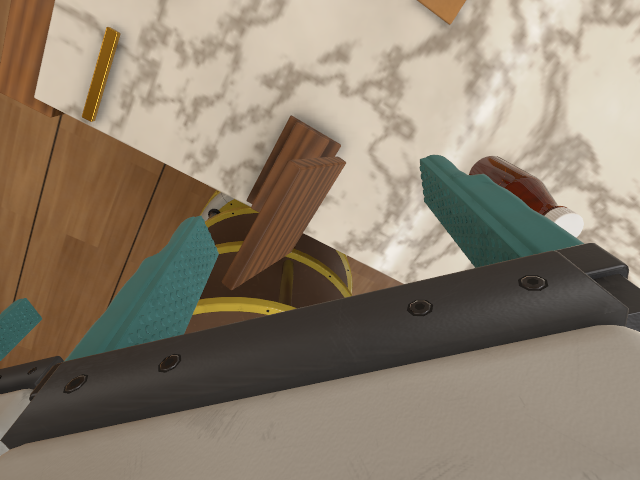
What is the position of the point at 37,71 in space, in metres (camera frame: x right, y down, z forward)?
(-0.364, -0.217, 0.468)

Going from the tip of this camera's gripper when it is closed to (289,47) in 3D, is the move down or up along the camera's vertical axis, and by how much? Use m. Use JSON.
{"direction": "up", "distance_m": 0.226}

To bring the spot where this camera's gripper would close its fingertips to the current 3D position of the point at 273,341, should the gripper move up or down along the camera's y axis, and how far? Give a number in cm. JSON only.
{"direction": "down", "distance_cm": 3.5}

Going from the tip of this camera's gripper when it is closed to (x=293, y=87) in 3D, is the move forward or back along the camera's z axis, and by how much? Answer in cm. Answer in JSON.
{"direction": "forward", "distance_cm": 29.2}

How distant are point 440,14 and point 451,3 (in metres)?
0.02

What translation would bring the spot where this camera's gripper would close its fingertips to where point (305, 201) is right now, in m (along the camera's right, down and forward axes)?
(-0.012, -0.024, 0.190)

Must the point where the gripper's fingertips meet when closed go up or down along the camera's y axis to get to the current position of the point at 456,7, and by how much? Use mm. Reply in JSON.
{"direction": "up", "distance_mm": 263}

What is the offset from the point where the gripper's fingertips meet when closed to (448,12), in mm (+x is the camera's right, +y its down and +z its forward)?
(158, -259, 253)

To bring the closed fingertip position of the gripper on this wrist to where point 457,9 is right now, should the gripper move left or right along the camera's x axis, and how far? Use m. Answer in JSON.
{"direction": "right", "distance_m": 0.169}

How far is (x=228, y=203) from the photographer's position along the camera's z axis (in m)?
1.30

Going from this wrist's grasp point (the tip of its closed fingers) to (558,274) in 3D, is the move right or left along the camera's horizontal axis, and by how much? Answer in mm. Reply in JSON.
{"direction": "right", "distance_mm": 47}

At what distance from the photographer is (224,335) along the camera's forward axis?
76mm

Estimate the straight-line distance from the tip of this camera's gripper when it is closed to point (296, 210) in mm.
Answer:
184

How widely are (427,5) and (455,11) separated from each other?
1.39 inches

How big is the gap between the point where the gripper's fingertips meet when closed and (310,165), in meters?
0.15

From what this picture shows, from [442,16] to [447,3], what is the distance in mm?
14

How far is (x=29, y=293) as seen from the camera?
1.69 meters

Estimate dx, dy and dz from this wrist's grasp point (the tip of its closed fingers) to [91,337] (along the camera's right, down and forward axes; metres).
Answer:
(-0.065, 0.045, -0.077)

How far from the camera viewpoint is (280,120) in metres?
0.49

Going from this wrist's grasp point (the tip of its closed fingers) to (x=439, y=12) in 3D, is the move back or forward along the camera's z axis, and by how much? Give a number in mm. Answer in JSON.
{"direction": "forward", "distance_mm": 253}
